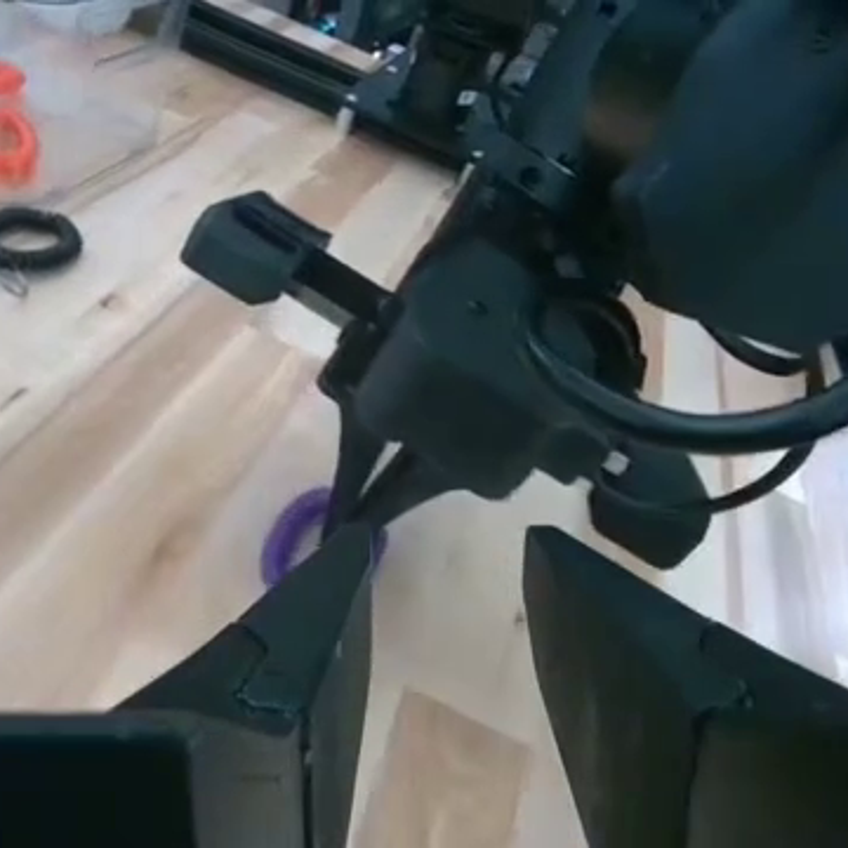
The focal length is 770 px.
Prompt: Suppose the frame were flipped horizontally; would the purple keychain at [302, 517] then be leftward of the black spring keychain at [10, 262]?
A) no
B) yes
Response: B

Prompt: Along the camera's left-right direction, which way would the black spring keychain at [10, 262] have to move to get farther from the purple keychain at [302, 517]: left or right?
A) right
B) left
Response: B

